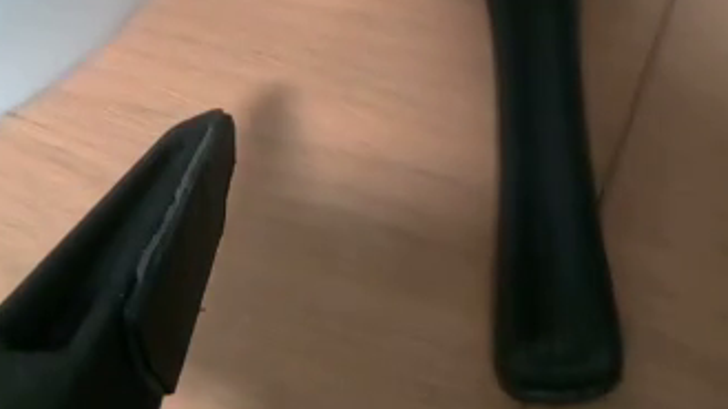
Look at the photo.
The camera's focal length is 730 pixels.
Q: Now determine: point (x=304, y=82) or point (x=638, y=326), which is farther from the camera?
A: Point (x=304, y=82).
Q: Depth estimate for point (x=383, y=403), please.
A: 118 millimetres.
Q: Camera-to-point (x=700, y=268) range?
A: 118 millimetres.
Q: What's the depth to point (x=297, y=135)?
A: 137 millimetres.
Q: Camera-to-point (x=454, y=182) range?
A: 129 millimetres.
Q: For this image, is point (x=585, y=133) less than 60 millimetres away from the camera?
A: No.
